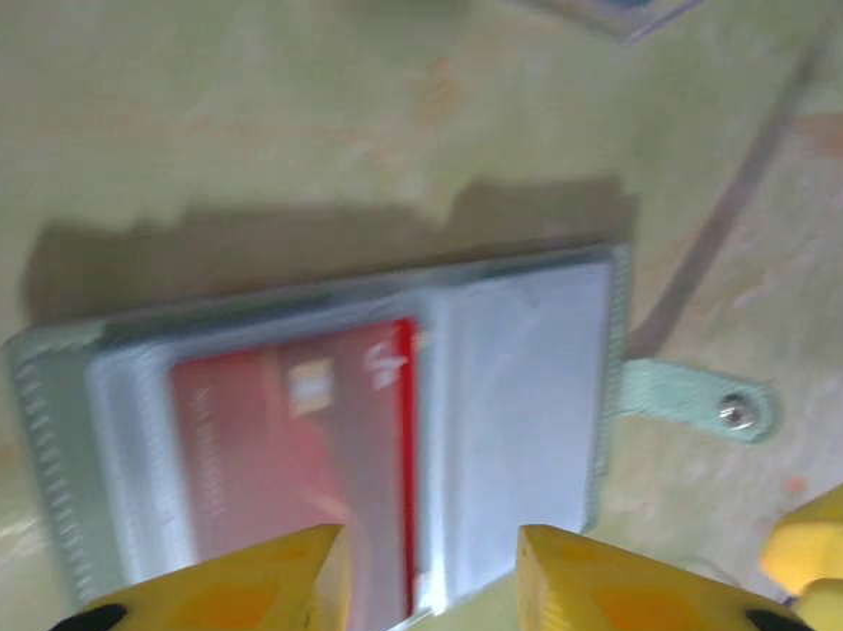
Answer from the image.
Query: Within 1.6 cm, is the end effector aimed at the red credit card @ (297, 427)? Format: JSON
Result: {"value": false}
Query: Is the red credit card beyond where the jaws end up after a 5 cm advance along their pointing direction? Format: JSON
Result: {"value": false}
